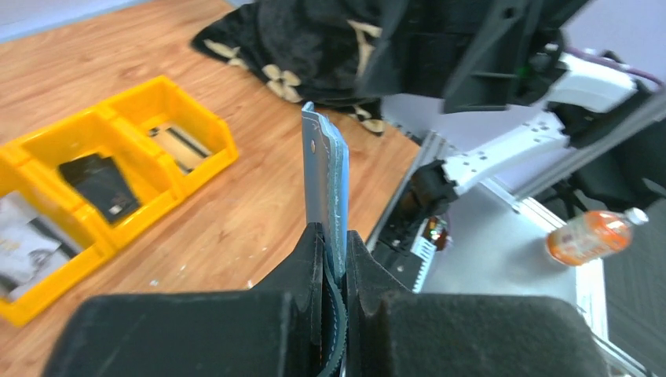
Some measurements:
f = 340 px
Operator: Depth reading at the pale sheet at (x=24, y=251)? In inches, please. No need to be exact.
Robot: 17 in.
Operator: how wide the orange bottle is? In inches, please. No need to be exact.
Robot: 4 in.
